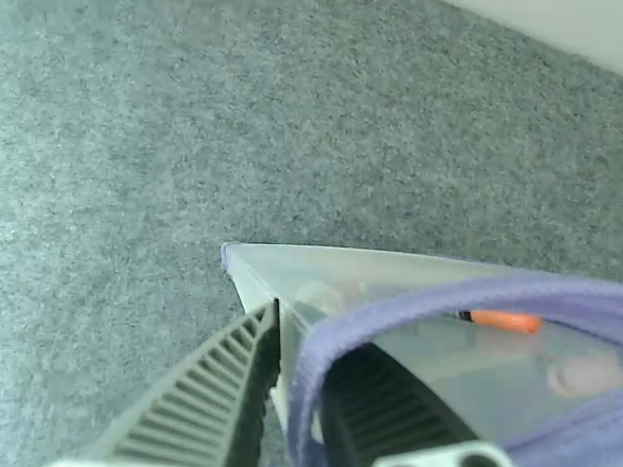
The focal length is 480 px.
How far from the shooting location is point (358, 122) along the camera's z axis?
0.348 metres

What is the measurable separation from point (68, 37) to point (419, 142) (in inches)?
9.61

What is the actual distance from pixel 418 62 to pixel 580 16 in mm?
143

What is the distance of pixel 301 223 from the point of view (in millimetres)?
315

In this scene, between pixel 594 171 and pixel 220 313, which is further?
pixel 594 171

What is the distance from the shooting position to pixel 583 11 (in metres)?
0.385

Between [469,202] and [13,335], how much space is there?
0.296 m

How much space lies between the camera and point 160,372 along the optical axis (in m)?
0.269

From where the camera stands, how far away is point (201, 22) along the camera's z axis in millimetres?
340

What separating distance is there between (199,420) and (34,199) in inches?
9.56

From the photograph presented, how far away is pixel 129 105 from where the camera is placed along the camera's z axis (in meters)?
0.309

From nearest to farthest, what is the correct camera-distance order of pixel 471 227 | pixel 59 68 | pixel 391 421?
pixel 391 421
pixel 59 68
pixel 471 227

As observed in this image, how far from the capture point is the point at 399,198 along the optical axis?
338 mm

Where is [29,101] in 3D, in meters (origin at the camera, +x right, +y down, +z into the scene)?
(-0.169, -0.079, 0.295)

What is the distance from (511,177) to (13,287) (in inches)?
13.20

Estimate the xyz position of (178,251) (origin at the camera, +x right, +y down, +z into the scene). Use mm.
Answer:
(-79, 11, 291)

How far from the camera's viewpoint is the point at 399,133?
1.159 feet

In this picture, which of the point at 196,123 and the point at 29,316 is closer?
the point at 29,316

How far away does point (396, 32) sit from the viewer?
1.247 feet

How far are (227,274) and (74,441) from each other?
4.54 inches

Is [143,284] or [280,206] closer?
[143,284]

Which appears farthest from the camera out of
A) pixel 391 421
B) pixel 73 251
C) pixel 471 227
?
pixel 471 227

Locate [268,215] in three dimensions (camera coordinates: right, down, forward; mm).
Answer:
(-28, -11, 311)
